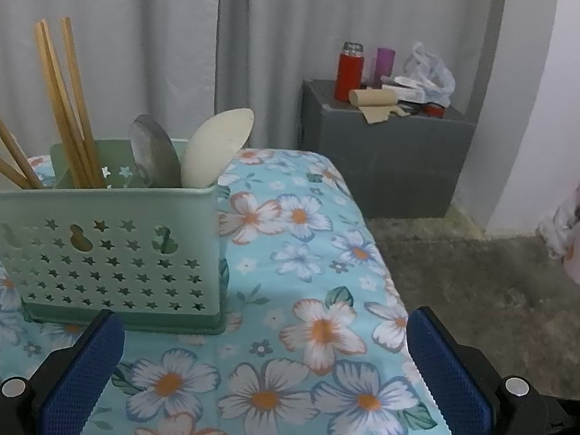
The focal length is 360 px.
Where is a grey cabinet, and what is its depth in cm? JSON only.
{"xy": [383, 155], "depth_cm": 115.2}
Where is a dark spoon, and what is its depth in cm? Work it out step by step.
Position in the image: (157, 153)
Edges: (133, 156), (174, 148)
Size in the image = sqrt((174 - 133)^2 + (156 - 148)^2) = 42 px
Physical size: about 2.4 cm
Distance from the camera = focal length * physical size / size in the image = 360 * 2.4 / 42 = 20.6 cm
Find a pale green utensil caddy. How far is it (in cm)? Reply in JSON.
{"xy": [120, 264], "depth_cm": 22.4}
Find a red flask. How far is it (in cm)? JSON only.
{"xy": [349, 70], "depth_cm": 104.1}
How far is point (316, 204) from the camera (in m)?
0.38
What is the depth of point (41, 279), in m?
0.23
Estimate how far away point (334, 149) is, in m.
1.13
